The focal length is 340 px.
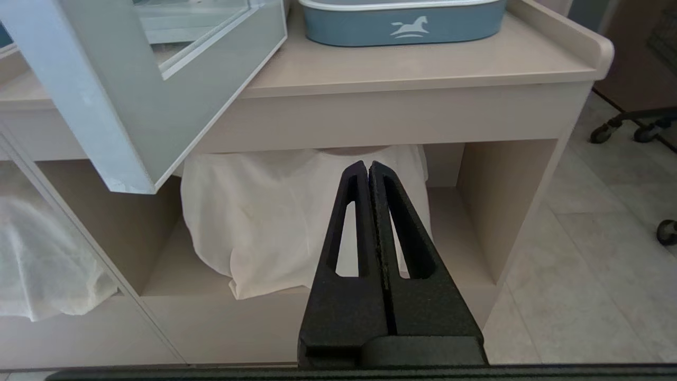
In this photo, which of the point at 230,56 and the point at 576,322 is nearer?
the point at 230,56

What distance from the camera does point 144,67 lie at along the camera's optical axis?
0.240 meters

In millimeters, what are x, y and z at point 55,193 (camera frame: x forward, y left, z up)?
(588, 489, -9)

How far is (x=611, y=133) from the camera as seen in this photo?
1902 millimetres

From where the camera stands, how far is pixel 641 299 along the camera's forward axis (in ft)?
4.073

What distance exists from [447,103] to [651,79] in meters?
2.356

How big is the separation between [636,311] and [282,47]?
1482mm

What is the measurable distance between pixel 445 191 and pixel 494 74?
592 millimetres

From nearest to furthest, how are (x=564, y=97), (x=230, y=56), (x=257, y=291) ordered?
(x=230, y=56)
(x=564, y=97)
(x=257, y=291)

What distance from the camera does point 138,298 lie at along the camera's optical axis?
0.798m

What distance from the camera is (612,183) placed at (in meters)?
1.669

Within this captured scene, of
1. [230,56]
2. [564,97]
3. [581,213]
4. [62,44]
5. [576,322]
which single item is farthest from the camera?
[581,213]

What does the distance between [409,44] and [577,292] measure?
1.223m

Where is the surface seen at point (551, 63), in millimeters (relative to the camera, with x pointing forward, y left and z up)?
(459, -286, 169)

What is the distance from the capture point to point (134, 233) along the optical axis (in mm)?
787

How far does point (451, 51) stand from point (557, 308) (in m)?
1.134

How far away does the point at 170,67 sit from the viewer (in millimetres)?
277

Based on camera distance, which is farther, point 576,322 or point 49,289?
point 576,322

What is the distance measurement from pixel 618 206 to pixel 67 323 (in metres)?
2.112

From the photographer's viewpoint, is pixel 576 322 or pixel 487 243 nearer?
pixel 487 243

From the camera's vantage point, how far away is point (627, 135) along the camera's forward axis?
193.3 centimetres

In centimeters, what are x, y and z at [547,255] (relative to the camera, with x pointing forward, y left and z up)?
(138.0, -84.7, -26.9)

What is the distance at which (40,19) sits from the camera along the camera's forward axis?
183 millimetres
